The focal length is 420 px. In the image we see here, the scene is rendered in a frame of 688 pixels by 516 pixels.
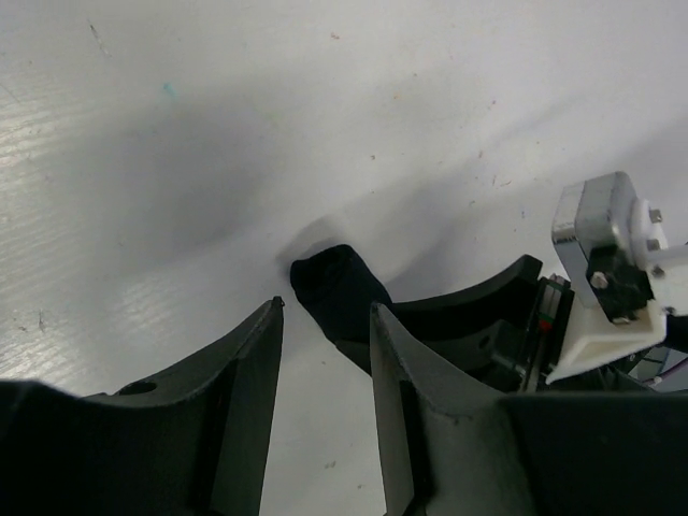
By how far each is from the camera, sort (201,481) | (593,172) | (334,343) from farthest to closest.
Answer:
(593,172) → (334,343) → (201,481)

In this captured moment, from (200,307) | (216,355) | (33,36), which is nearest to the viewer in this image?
(216,355)

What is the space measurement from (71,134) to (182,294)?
9.3 centimetres

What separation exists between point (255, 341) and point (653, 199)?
565 millimetres

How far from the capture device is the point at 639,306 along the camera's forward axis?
0.146 metres

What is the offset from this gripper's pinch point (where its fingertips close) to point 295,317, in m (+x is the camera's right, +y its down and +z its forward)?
(-0.024, 0.019, 0.121)

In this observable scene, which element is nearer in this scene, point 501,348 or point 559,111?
point 501,348

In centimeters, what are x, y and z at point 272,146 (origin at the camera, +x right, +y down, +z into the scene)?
(-4.0, -6.5, 24.0)

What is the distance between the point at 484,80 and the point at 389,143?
4.00 inches

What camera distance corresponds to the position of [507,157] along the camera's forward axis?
347 mm

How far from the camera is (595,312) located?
0.533ft

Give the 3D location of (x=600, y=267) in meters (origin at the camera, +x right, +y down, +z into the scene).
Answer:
(0.089, 0.002, 0.143)

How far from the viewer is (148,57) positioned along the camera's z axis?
0.200 meters

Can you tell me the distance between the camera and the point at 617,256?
0.141 metres

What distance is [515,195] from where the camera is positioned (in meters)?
0.361

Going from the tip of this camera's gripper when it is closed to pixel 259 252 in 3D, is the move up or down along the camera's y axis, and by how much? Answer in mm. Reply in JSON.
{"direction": "up", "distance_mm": 23}

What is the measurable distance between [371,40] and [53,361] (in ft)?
0.827

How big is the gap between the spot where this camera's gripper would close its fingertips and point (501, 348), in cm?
8.1

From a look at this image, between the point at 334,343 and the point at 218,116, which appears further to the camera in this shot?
the point at 334,343

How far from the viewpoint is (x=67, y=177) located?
0.629ft

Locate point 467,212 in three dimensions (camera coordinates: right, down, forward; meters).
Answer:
(0.099, -0.039, 0.334)

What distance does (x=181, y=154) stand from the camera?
21.6 cm

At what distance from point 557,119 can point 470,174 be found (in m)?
0.118

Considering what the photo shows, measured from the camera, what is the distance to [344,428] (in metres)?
0.310

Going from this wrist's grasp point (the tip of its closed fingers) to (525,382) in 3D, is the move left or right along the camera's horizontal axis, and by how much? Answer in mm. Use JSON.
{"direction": "right", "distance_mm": 82}

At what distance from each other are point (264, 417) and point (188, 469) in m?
0.056

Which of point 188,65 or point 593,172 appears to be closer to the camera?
point 188,65
